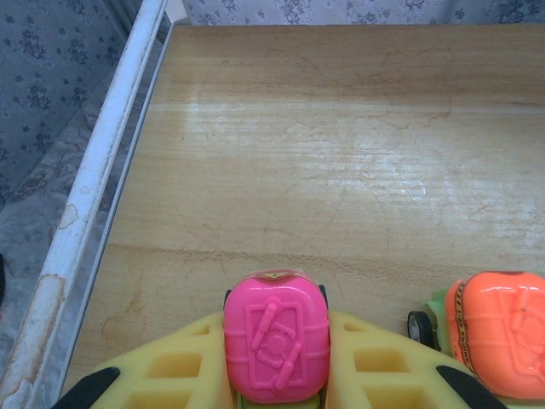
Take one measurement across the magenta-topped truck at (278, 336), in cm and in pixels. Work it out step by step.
Physical size ≈ 2.3 cm
Edge pixels: (225, 340), (328, 334)
Size in the image = √((328 − 225)² + (340 − 334)²) = 103 px
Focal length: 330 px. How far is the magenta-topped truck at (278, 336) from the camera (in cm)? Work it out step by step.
Depth = focal length × physical size ÷ size in the image = 330 × 2.3 ÷ 103 = 7.4 cm
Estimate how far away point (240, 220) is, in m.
0.13
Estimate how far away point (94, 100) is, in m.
0.62
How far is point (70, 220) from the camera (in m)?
0.11
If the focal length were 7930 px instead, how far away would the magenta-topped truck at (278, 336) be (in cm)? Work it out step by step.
Depth = focal length × physical size ÷ size in the image = 7930 × 2.3 ÷ 103 = 177.1 cm
